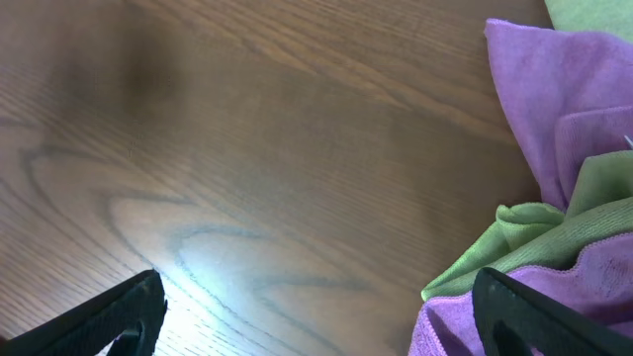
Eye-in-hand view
Question: 2 in forward along the gripper axis — would that still leave it short of the cloth seen at [591, 287]?
(a) Yes
(b) No
Answer: a

Question: Figure out whether the cloth seen at [591, 287] lies left or right of the hand.
(a) right
(b) left
Answer: a

